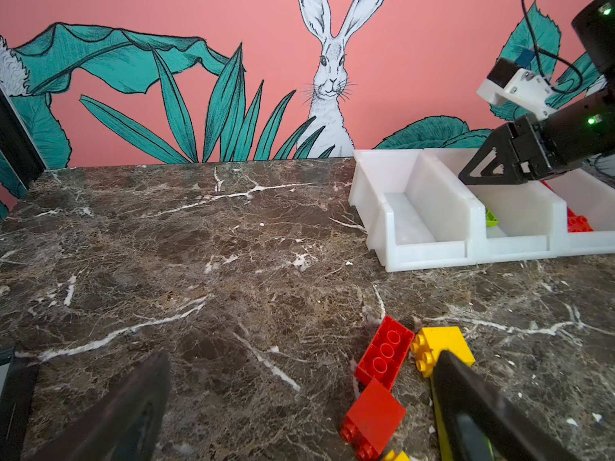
Robot self-check: advance 200 millimetres in gripper direction; still short of the red studded plastic brick at pixel (380, 364)?
nope

how far is the red studded plastic brick at pixel (380, 364) off the gripper centerline, left or right (mm)? Answer in a sentence.
The horizontal offset in the image from the tool tip to the red studded plastic brick at pixel (380, 364) is 74 millimetres to the right.

